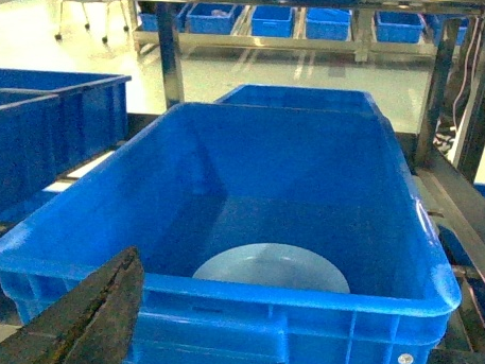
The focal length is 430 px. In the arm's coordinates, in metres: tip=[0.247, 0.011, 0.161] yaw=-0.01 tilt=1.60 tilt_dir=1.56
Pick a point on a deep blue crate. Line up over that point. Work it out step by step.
Deep blue crate: at (379, 311)
Going straight down, the gripper lands: below the picture
Offset right in the picture ~ 0.049 m
Offset up in the picture ~ 0.101 m
Picture right, in the arm's axes = (cos(yaw), sin(yaw)) = (cos(-0.01), sin(-0.01)) = (1.000, -0.010)
Picture up, in the arm's axes = (-sin(yaw), cos(yaw)) = (0.010, 1.000)
Move = offset right * picture right + offset up * picture up = 0.049 * (1.000, -0.010) + 0.101 * (0.010, 1.000) = (0.050, 0.101) m
New position = tip + move = (0.247, 0.011) + (0.050, 0.101) = (0.297, 0.112) m
Distance to move = sqrt(0.050**2 + 0.101**2) = 0.113 m
Lined up already (within 0.02 m)? 0.113 >= 0.02, so no
